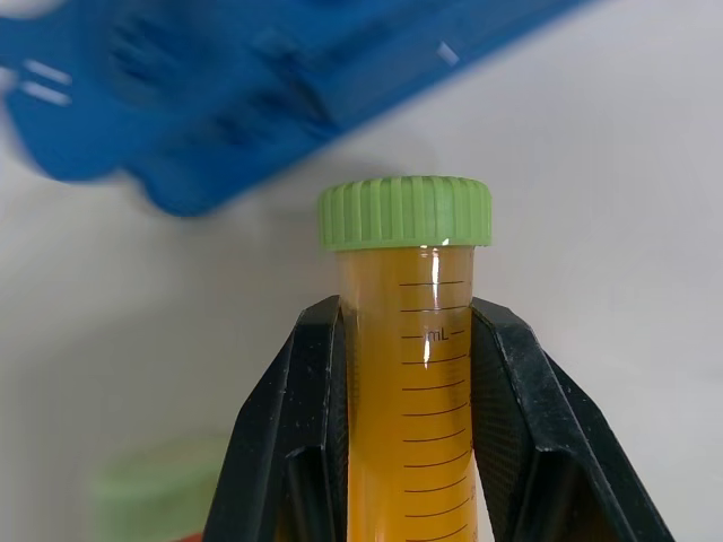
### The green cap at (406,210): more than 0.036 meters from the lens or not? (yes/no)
yes

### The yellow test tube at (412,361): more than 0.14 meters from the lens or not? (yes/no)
no

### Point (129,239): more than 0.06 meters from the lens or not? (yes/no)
yes

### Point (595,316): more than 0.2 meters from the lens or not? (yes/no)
no

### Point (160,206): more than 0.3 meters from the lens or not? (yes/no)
no

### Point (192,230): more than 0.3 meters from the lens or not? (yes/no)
no

